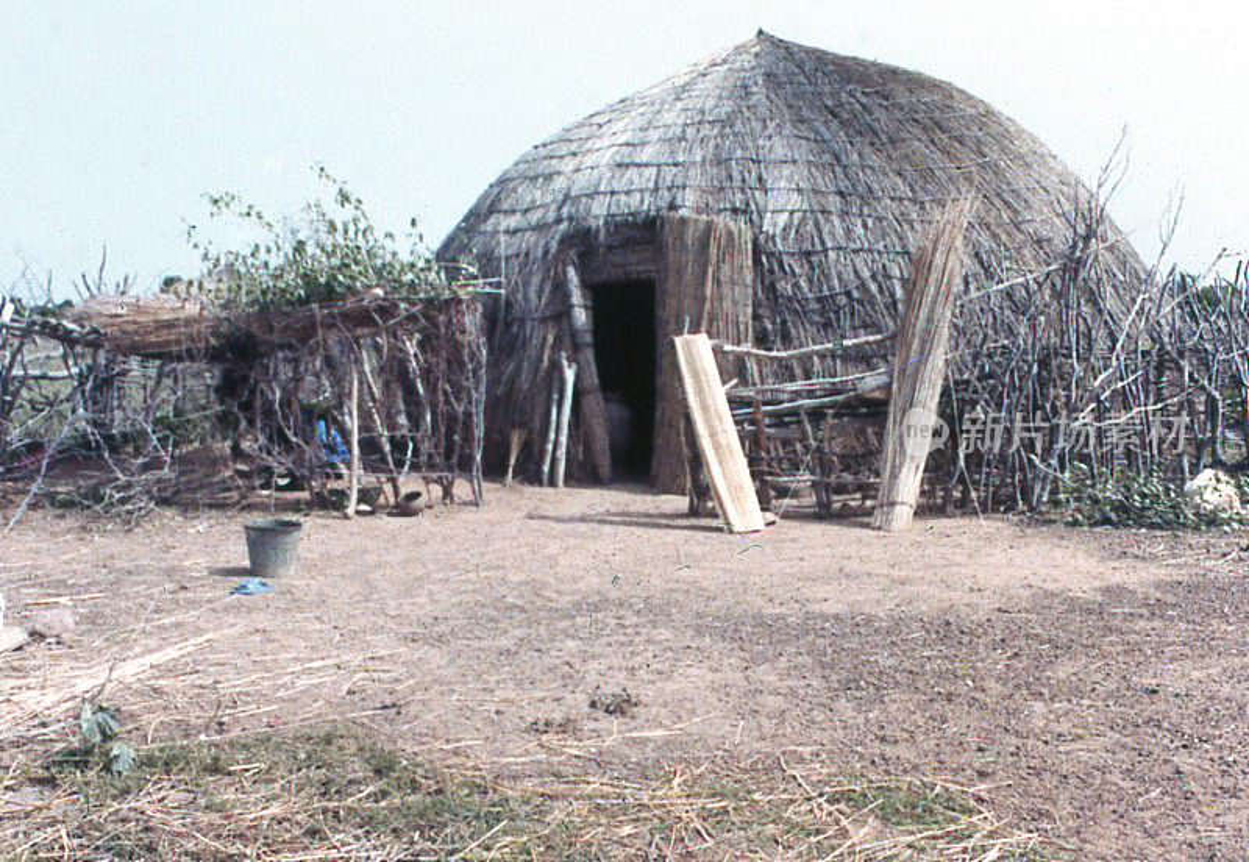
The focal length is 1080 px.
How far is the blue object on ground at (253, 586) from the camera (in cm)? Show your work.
Opposite edges: (229, 591), (276, 585)
True size ~ 23.9 cm
Size in pixels = sqrt((276 - 229)**2 + (591 - 585)**2) = 47 px
Distance from the camera = focal length * true size / size in pixels = 1080 * 23.9 / 47 = 549.2 cm
